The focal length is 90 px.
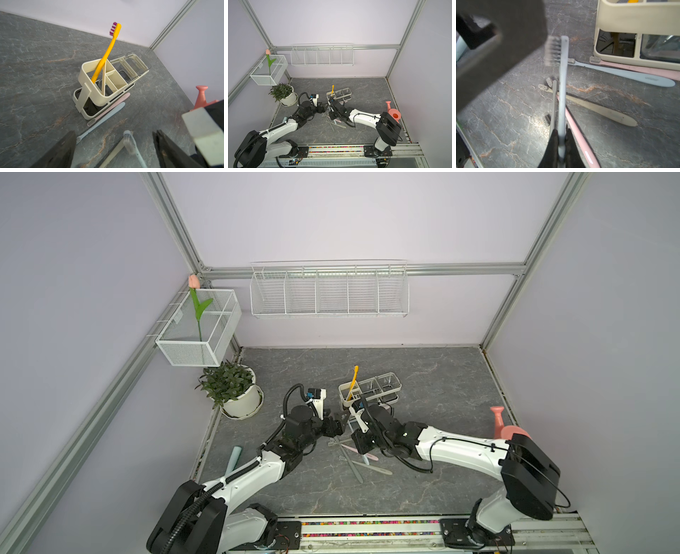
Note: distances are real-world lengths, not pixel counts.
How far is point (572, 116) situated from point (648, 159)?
0.128m

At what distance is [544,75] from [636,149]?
8.23 inches

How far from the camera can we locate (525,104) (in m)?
0.213

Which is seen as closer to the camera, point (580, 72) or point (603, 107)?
point (603, 107)

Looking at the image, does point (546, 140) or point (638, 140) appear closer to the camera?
point (638, 140)

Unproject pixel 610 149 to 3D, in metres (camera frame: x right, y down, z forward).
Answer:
(0.071, 0.103, 0.169)

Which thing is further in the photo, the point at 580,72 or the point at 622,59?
the point at 580,72

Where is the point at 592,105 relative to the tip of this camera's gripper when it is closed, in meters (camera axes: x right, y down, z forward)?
(0.052, -0.011, 0.082)

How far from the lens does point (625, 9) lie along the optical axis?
0.092m

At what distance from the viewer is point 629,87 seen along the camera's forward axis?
181 millimetres

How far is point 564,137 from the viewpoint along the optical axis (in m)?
0.081

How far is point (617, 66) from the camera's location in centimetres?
18.6

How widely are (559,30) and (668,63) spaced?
0.216m

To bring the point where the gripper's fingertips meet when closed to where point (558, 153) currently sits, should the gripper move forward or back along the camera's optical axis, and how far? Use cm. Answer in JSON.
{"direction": "back", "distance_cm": 2.4}

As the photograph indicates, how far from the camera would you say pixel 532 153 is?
0.191 meters

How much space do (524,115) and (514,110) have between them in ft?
0.095

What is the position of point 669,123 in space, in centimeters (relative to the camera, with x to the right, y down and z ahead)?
(15.6, 5.7, 16.2)

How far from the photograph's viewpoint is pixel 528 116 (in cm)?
20.7

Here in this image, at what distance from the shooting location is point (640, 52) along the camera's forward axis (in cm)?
17.2

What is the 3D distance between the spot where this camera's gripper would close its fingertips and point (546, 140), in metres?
0.116

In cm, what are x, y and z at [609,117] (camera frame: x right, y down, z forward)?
(7.1, 5.4, 17.1)

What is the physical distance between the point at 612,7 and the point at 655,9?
34mm

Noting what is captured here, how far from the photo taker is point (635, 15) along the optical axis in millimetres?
95

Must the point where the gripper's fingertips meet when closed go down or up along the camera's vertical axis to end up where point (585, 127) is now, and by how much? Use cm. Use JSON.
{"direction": "down", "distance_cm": 2.7}

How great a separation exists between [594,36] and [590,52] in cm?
2.9
